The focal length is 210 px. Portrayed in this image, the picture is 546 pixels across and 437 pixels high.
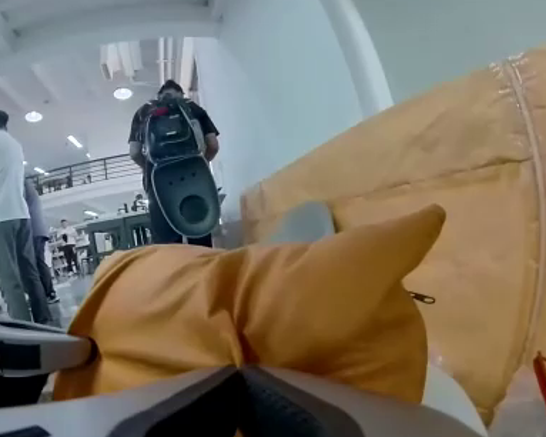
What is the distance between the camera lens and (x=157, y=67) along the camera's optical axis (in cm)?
409.9

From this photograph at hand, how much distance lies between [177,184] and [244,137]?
0.740 m

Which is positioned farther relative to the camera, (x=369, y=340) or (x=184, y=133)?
(x=184, y=133)

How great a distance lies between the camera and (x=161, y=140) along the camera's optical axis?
3.544 feet

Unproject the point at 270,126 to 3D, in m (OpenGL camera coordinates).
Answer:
(-0.008, 0.542, -1.253)

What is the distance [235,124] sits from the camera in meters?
1.747

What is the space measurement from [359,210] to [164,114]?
1.125 meters

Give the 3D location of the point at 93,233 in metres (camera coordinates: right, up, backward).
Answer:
(-1.715, -0.083, -1.638)

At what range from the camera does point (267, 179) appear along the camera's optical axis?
127.4 centimetres

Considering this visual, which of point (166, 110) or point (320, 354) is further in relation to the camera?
point (166, 110)

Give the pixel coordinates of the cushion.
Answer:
[265, 307]

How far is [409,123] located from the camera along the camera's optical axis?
521 millimetres

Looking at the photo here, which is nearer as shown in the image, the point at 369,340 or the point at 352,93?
the point at 369,340

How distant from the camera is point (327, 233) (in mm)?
711

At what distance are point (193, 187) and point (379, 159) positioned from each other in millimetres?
871

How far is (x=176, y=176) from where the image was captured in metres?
1.078

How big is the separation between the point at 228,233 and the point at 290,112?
115.5 centimetres

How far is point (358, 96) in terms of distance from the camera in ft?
2.307
